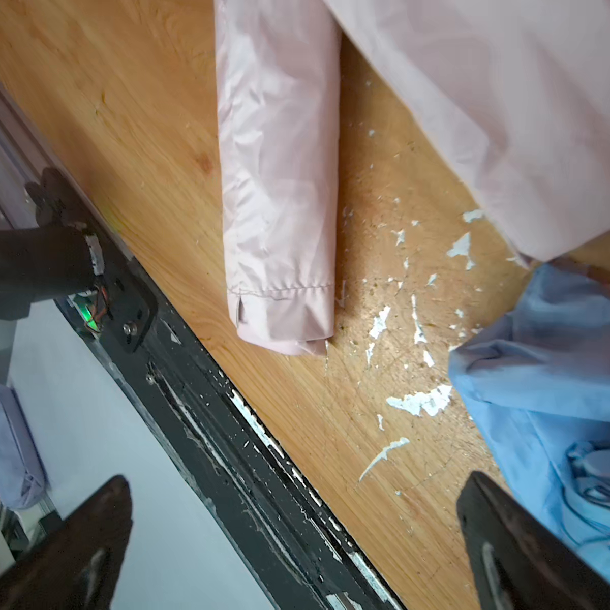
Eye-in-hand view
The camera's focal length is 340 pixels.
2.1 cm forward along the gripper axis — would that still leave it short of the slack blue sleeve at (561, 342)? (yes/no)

yes

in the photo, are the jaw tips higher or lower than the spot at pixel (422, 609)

higher

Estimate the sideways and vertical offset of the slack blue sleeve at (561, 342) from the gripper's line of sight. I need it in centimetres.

right: 10.0 cm / up: 1.5 cm

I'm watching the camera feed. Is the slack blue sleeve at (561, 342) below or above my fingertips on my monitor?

above

